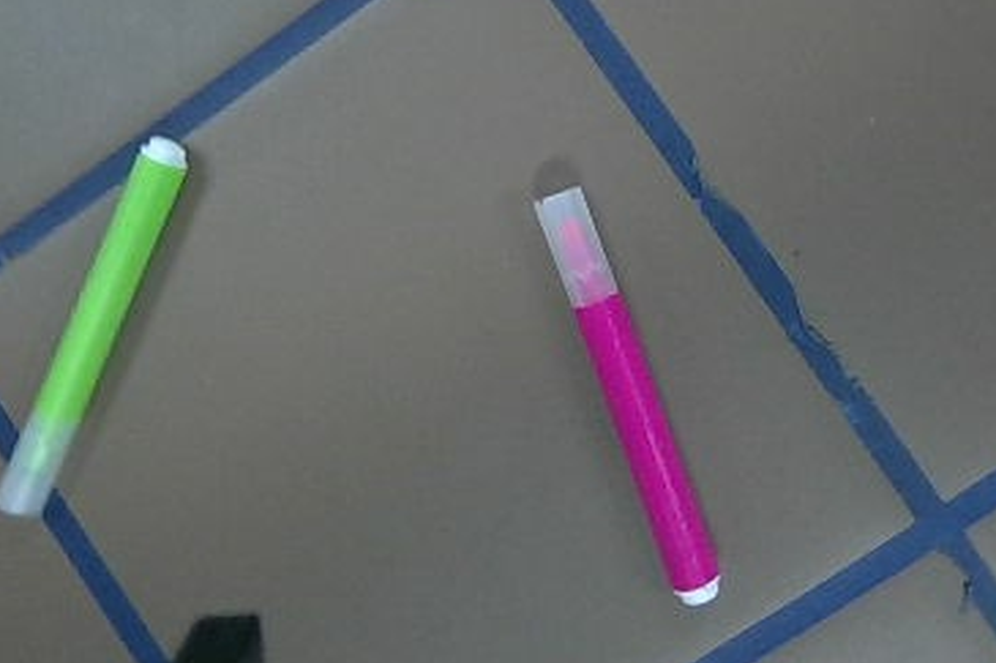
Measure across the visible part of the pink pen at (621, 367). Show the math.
Actual size ~ 13.3 cm
Endpoints: (559, 191), (704, 600)
Size in pixels = sqrt((704 - 559)**2 + (600 - 191)**2) = 434 px
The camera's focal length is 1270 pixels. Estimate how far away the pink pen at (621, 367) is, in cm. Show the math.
Depth = focal length * actual size / size in pixels = 1270 * 13.3 / 434 = 38.9 cm
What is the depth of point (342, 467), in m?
0.410
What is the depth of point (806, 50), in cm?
38.6
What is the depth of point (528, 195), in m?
0.399
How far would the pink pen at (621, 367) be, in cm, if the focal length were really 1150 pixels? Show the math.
Depth = focal length * actual size / size in pixels = 1150 * 13.3 / 434 = 35.2 cm
